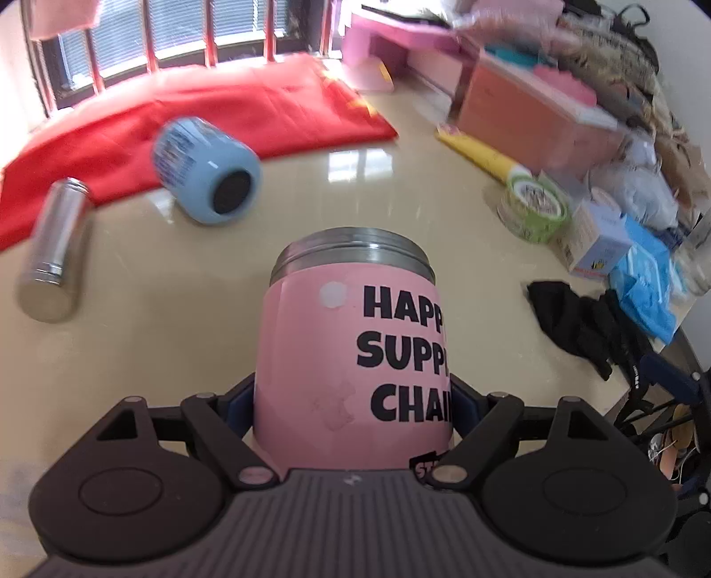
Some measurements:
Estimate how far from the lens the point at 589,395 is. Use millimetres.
I'd say 238 millimetres.
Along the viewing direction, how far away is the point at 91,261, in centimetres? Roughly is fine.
The depth is 26 centimetres.
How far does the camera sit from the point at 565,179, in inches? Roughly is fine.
Maybe 14 inches.
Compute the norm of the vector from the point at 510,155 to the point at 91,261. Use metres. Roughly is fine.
Roughly 0.53 metres in a straight line.
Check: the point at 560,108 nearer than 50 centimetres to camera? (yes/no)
yes
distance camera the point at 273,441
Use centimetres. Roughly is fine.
10 centimetres.
